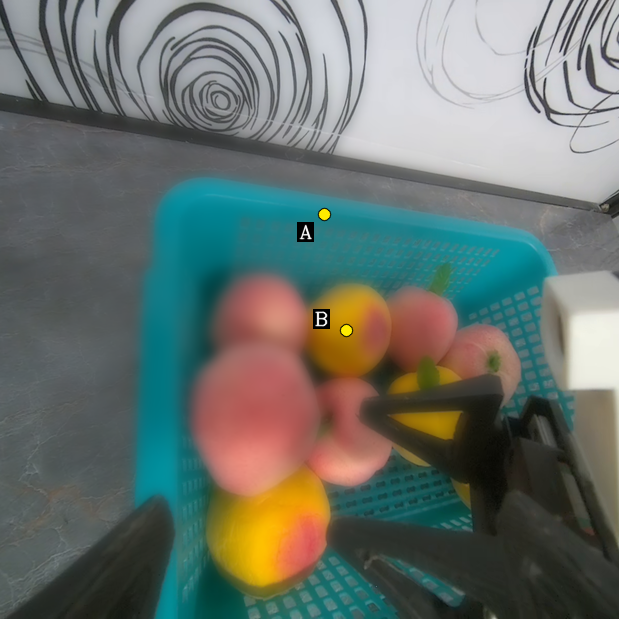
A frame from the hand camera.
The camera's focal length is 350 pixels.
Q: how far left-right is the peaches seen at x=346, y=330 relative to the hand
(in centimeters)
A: Right: 0.9 centimeters.
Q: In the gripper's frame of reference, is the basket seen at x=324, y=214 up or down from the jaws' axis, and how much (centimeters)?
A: Up: 3.4 centimeters.
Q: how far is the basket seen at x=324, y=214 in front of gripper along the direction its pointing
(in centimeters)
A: 19.3 centimeters.
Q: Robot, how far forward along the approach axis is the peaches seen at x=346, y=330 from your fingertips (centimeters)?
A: 16.6 centimeters.
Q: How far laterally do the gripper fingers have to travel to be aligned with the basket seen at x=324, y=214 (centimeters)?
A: Left: 0.7 centimeters.
